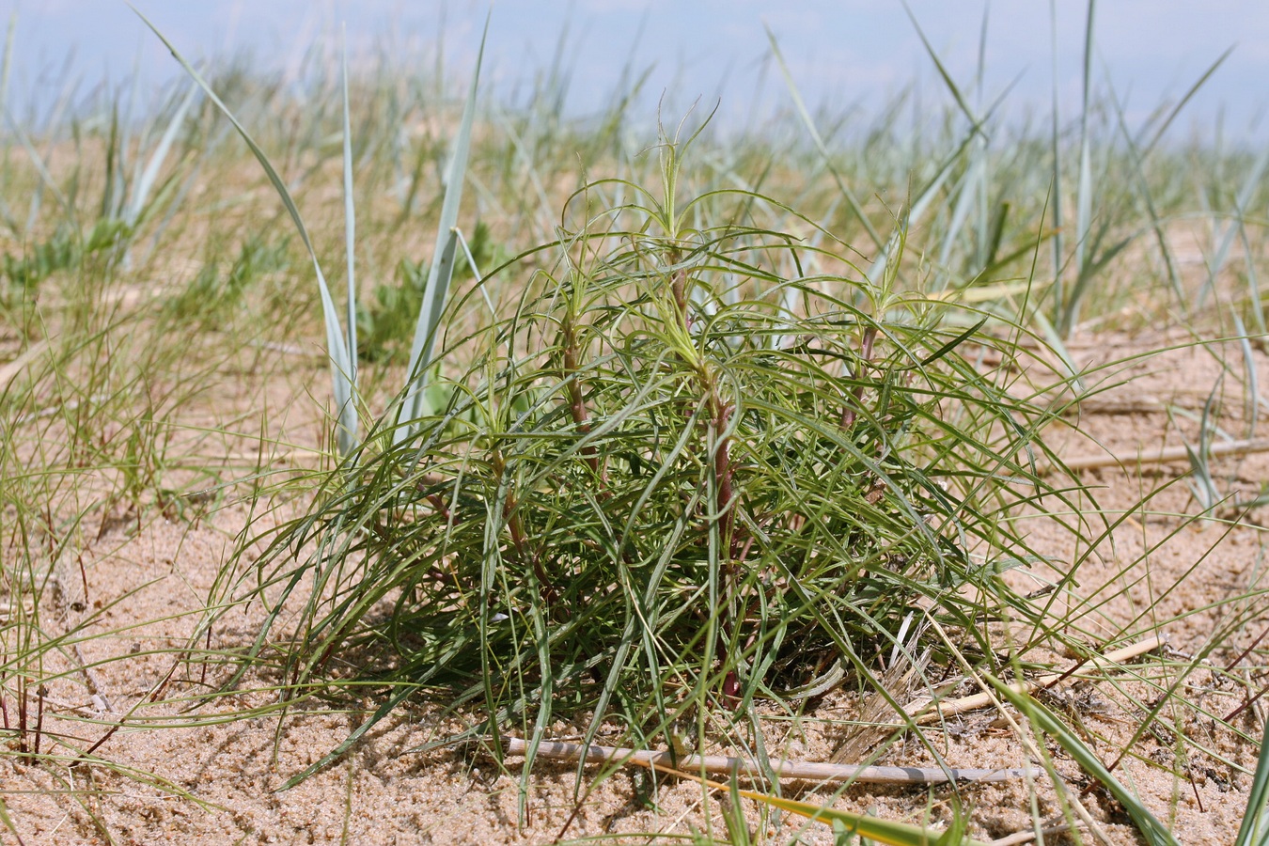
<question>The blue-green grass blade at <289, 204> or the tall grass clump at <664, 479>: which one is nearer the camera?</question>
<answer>The tall grass clump.</answer>
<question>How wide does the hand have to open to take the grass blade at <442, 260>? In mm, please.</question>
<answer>10mm.</answer>
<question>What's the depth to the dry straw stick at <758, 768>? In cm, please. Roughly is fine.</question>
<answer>65cm.</answer>
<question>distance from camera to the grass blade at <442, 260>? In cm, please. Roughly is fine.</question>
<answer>79cm.</answer>
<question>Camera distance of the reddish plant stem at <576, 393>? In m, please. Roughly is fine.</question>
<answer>0.66m.</answer>
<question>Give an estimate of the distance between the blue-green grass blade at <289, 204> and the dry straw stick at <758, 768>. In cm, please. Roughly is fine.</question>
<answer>37cm.</answer>
